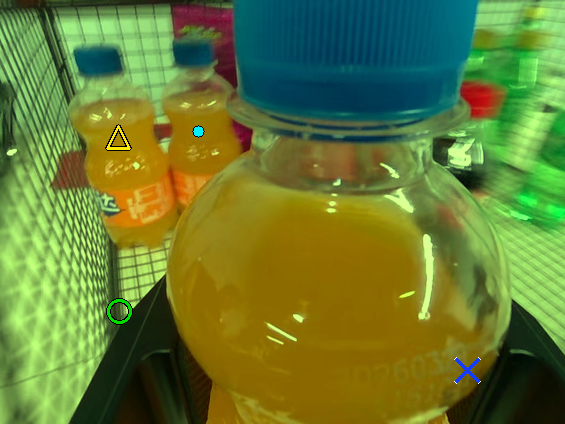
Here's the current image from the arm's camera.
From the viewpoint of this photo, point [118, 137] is 25.4 centimetres away.
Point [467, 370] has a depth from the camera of 6.0 centimetres.
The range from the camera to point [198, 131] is 27.4 centimetres.
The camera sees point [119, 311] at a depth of 26.1 centimetres.
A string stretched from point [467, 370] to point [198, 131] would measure 25.3 centimetres.
